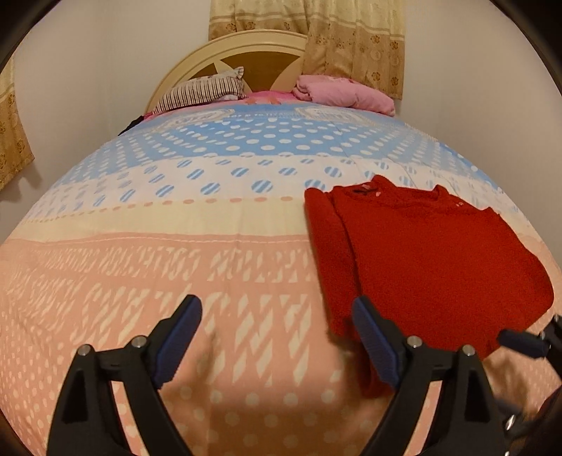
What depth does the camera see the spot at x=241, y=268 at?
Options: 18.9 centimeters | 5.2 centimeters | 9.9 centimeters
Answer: 18.9 centimeters
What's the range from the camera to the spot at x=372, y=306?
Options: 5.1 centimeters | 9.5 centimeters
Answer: 9.5 centimeters
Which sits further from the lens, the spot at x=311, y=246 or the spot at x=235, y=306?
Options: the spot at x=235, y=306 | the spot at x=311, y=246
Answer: the spot at x=311, y=246
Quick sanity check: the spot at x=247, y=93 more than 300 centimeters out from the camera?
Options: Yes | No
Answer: No
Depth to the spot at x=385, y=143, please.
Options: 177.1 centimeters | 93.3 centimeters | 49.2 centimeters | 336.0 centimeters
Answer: 49.2 centimeters
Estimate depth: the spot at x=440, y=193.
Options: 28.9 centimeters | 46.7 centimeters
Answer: 28.9 centimeters
